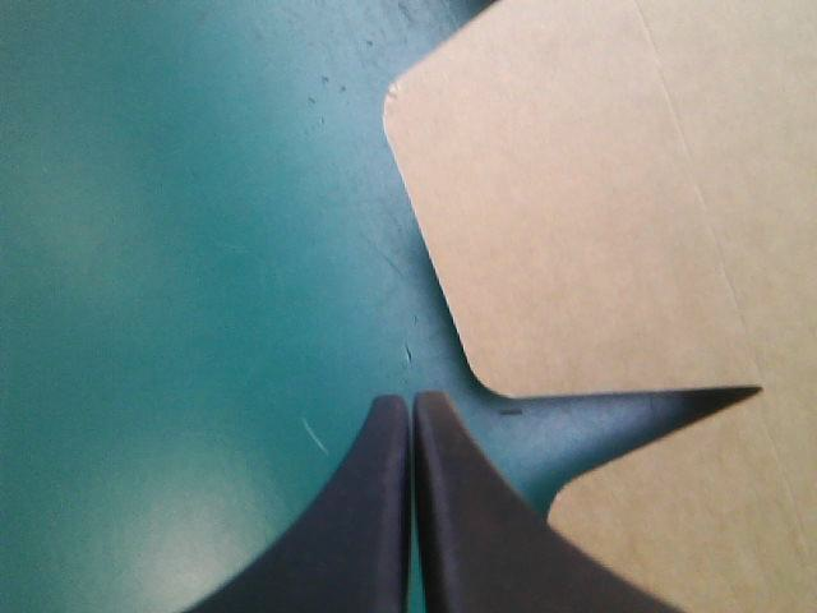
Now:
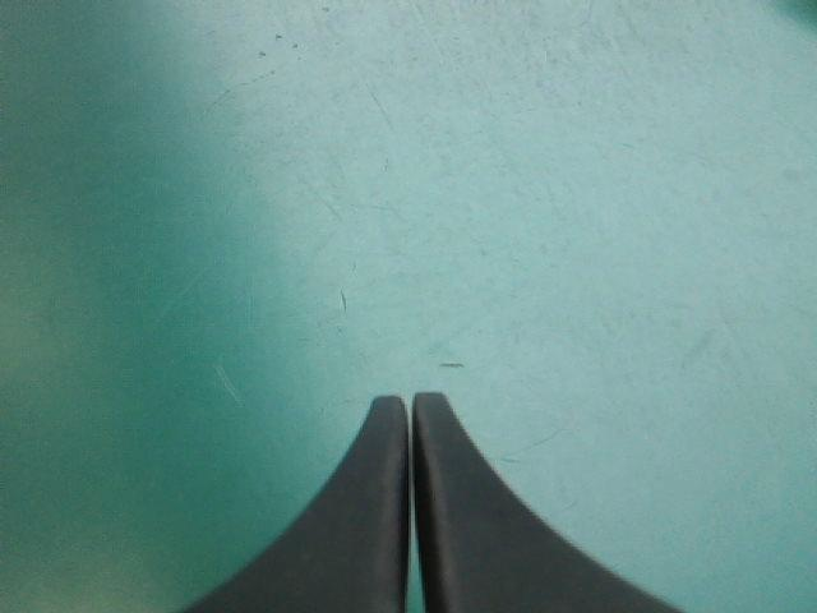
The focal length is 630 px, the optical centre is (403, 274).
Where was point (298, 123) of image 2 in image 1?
[352, 174]
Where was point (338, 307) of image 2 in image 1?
[404, 360]
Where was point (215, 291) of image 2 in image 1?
[293, 350]
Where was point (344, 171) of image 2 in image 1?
[399, 223]
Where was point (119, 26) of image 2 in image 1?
[173, 80]
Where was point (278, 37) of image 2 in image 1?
[326, 80]
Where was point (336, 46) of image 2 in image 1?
[382, 85]
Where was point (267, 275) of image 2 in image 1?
[338, 332]
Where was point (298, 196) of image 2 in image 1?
[358, 251]
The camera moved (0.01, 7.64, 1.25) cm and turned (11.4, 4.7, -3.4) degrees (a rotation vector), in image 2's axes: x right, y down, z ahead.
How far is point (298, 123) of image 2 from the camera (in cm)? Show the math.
Same point in image 1: (352, 174)
Lens distortion: small
Corrected for the turn = (352, 174) rotated by (-11.4, -4.7, 3.4) degrees = (303, 295)
Disparity in y = 295 - 123 = 172 px
Pixels from centre = 295 - 274 = 21 px
Depth = (focal length · move down - pixels from centre · move ahead) / disparity = (630 · 7.64 - 21 · 1.25) / 172 = (4813.2 - 26.25) / 172 = 4786.95 / 172 = 27.8 cm
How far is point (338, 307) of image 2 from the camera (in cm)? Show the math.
Same point in image 1: (404, 360)
Lens distortion: small
Corrected for the turn = (404, 360) rotated by (-11.4, -4.7, 3.4) degrees = (342, 492)
Disparity in y = 492 - 307 = 185 px
Pixels from centre = 492 - 274 = 218 px
Depth = (focal length · move down - pixels from centre · move ahead) / disparity = (630 · 7.64 - 218 · 1.25) / 185 = (4813.2 - 272.5) / 185 = 4540.7 / 185 = 24.5 cm
